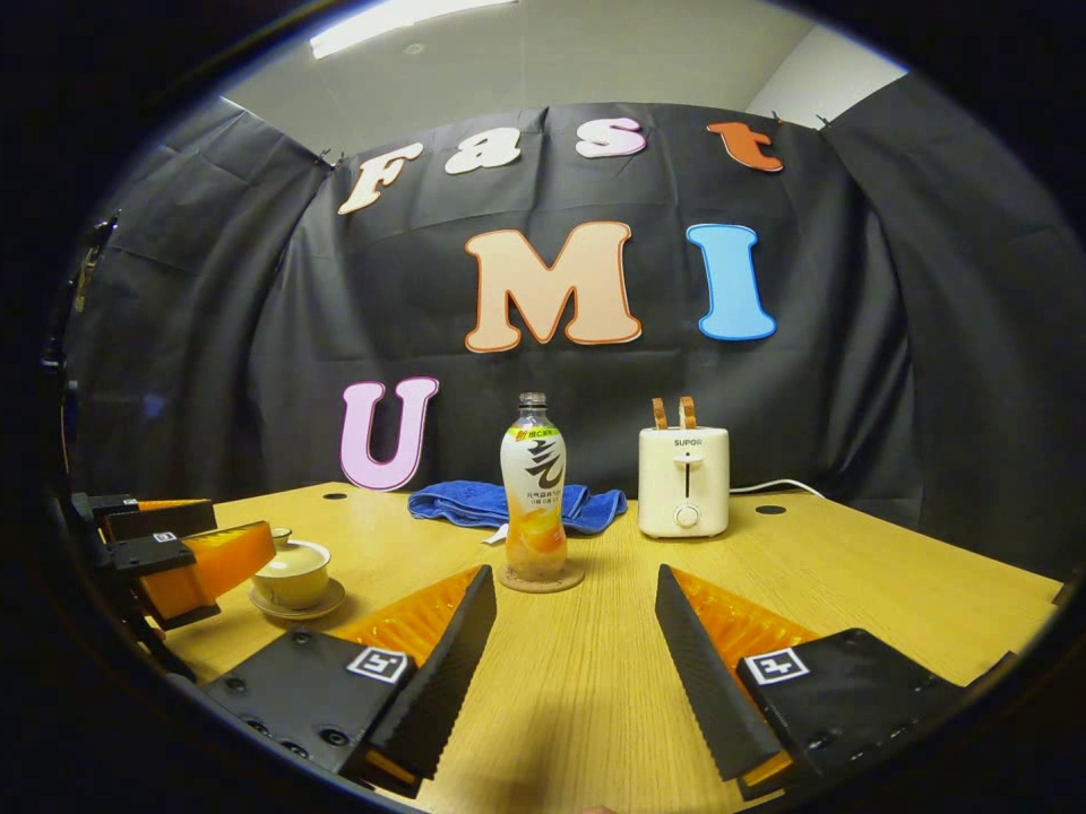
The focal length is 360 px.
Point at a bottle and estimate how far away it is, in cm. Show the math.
Pixel: (534, 450)
Opposite edges: (505, 486), (562, 486)
Span in the image = 562 − 505 = 57 px
Actual span ≈ 5.3 cm
Distance = focal length × actual span ÷ span in the image = 360 × 5.3 ÷ 57 = 33.5 cm
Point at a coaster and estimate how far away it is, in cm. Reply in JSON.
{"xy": [569, 578], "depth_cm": 33.3}
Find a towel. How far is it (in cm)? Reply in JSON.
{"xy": [470, 501], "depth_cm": 55.0}
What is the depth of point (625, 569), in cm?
36.0
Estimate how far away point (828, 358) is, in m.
0.579
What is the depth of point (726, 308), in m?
0.623
